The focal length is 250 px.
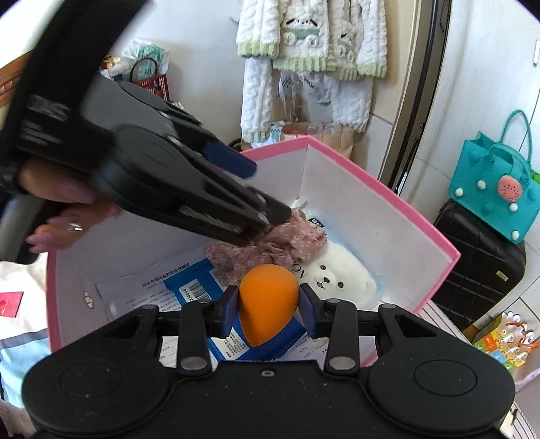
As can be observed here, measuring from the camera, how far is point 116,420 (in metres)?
0.03

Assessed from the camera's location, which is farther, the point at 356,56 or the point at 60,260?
the point at 356,56

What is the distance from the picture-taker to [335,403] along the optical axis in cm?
4.4

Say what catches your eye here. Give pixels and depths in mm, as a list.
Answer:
- blue wipes pack (192, 287): 241 mm
- orange sponge (268, 302): 125 mm

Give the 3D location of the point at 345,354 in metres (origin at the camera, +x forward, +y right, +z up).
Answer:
(0.062, 0.022, -0.033)

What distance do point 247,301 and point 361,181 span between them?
6.60 inches

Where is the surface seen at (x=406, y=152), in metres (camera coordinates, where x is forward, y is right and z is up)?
(0.841, 0.542, 0.318)

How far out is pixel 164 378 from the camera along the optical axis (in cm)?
4.8

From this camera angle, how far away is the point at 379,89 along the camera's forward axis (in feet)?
2.87

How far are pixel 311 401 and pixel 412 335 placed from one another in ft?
0.16

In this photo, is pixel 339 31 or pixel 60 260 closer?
pixel 60 260

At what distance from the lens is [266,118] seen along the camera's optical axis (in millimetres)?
862

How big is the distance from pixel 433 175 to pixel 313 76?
0.72 metres

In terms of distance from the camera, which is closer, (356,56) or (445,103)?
(445,103)

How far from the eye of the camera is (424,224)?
0.597 ft

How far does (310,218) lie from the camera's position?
0.30 meters

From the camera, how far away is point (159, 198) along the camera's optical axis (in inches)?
3.46

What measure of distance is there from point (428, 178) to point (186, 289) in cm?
92.8
